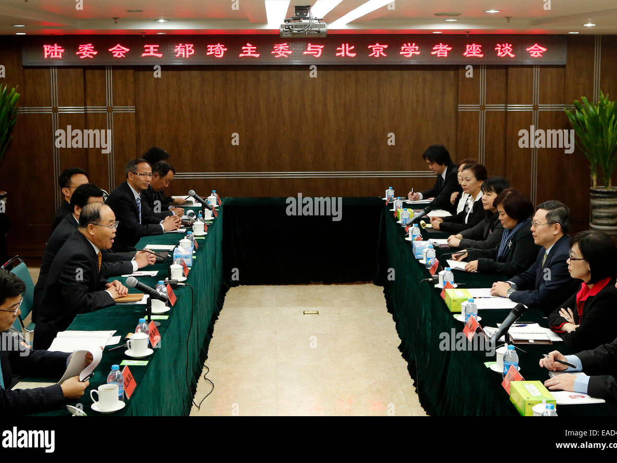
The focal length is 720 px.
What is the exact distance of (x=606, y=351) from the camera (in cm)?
284

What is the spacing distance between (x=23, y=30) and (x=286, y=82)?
9.74 feet

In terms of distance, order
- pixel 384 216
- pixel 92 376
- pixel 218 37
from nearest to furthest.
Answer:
pixel 92 376 → pixel 384 216 → pixel 218 37

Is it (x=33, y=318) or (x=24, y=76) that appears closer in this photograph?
(x=33, y=318)

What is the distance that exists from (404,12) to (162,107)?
3.07 m

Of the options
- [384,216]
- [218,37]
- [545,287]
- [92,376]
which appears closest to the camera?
[92,376]

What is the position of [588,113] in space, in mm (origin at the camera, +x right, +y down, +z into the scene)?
(3196, -1351, 8257)

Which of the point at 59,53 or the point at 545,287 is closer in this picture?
the point at 545,287

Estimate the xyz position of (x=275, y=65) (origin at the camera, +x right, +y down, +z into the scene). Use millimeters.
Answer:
(-384, -1948, 8503)

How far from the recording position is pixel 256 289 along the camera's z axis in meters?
6.57

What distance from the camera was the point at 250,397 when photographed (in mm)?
4280

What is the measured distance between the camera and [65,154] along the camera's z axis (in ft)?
28.3

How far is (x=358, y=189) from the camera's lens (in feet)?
28.7

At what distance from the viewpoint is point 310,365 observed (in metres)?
4.79

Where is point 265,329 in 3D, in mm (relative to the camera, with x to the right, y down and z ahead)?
(-324, 741, 5510)

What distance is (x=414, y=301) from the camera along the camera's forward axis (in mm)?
4698

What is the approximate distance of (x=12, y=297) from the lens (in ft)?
8.52

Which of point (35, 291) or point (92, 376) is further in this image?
point (35, 291)

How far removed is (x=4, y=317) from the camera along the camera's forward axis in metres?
2.60

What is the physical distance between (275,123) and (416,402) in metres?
5.09

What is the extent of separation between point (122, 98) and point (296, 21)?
9.51 ft

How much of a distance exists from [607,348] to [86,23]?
6819mm

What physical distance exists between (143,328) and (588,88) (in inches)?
282
